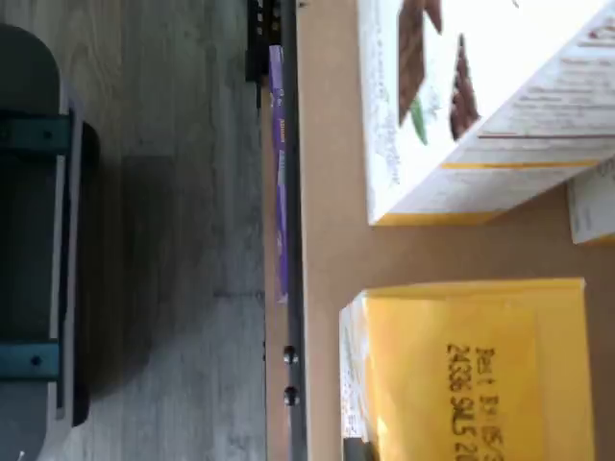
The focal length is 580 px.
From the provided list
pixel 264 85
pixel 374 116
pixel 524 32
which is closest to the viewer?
pixel 524 32

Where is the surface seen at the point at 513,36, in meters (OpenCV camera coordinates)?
(0.038, -0.039, 0.111)

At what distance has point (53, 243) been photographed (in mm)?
623

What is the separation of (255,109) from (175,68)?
15.4cm

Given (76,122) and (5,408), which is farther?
(76,122)

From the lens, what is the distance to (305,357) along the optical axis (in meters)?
0.248

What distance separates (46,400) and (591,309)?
53.8cm

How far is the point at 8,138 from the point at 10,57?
0.110 m

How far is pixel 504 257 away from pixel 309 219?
8.9cm

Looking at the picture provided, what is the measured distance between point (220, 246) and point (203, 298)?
0.295ft

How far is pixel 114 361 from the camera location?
0.912m

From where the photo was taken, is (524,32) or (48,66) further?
(48,66)

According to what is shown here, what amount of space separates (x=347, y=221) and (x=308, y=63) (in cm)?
7.5

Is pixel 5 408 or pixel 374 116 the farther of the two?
pixel 5 408

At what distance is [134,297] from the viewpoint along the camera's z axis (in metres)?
0.932

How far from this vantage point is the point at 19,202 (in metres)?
0.626

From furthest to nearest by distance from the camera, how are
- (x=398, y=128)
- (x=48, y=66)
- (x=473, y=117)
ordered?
(x=48, y=66), (x=398, y=128), (x=473, y=117)

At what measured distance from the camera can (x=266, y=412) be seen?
863 millimetres

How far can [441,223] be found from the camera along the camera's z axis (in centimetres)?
25.4

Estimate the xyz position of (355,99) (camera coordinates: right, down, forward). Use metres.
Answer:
(0.018, -0.065, 0.265)

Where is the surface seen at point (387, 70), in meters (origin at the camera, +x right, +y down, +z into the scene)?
(0.025, -0.060, 0.205)

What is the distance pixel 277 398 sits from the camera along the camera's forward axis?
33.98 inches

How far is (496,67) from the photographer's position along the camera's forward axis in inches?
4.69
